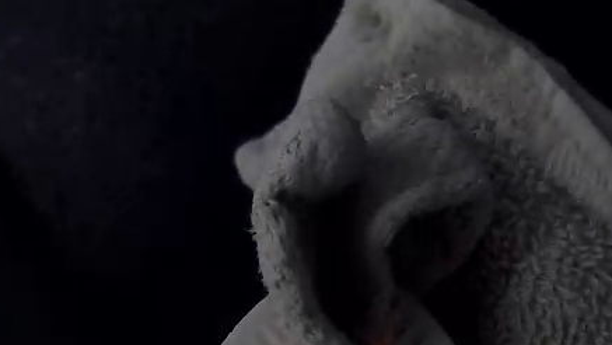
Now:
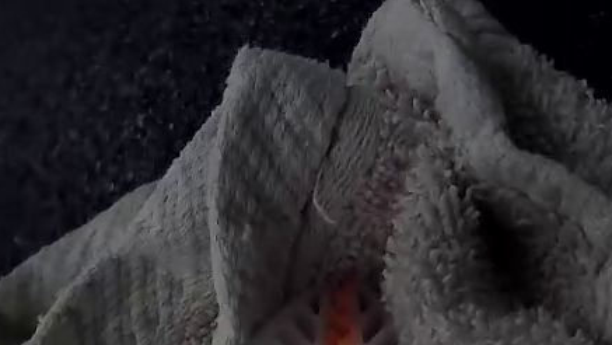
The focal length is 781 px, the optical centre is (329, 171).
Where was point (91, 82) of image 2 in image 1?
[173, 20]
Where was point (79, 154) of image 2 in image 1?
[174, 66]
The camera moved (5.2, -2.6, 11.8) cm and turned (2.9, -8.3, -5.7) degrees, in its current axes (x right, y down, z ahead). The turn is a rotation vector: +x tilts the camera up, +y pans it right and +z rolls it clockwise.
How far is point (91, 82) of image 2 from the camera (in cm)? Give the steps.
In image 1: (173, 20)
Lens distortion: too large to triangulate
Estimated depth ≈ 20.1 cm
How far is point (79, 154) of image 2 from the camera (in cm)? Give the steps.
In image 1: (174, 66)
Lens distortion: too large to triangulate
Estimated depth ≈ 19.3 cm
